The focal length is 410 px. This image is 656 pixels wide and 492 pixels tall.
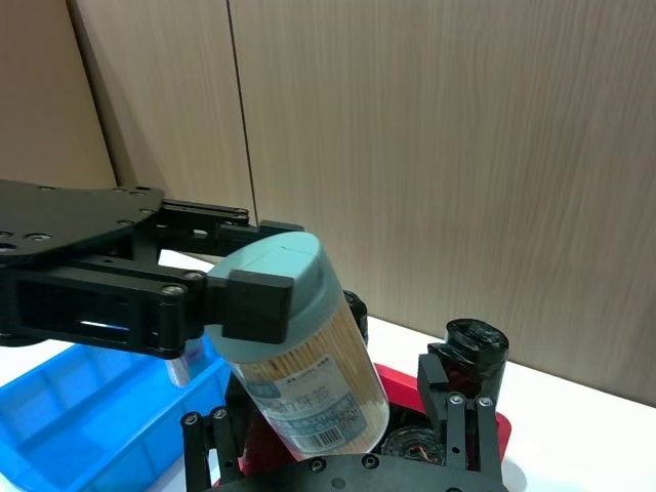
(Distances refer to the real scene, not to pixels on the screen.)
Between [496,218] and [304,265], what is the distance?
38.7cm

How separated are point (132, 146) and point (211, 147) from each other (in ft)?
0.753

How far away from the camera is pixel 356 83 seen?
485 millimetres

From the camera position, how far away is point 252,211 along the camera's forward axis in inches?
26.54

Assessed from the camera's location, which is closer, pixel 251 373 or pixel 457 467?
pixel 457 467

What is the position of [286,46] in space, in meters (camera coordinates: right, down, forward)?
(-0.052, -0.259, 0.519)

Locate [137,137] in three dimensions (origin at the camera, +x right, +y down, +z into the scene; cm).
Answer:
(-36.3, -21.0, 77.3)

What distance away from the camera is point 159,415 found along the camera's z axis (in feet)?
1.200

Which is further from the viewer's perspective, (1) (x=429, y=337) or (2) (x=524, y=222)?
(1) (x=429, y=337)

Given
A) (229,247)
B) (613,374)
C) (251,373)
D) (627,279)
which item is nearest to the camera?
(251,373)

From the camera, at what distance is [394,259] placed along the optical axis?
55.4 centimetres

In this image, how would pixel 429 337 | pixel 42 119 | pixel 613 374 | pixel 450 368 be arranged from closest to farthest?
pixel 450 368 < pixel 613 374 < pixel 429 337 < pixel 42 119

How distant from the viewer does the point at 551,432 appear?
0.415m

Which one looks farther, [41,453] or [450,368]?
[41,453]

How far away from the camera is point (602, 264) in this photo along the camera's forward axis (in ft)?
1.341

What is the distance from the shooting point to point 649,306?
0.400 m

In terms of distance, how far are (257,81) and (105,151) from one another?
447 millimetres

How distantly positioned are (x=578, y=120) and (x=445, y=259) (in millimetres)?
209

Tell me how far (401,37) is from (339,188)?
0.659 feet

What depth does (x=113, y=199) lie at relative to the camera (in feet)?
0.498

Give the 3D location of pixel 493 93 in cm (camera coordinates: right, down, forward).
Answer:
(16.9, -15.5, 40.5)

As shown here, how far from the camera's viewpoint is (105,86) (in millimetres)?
767

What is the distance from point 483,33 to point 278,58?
0.264 metres
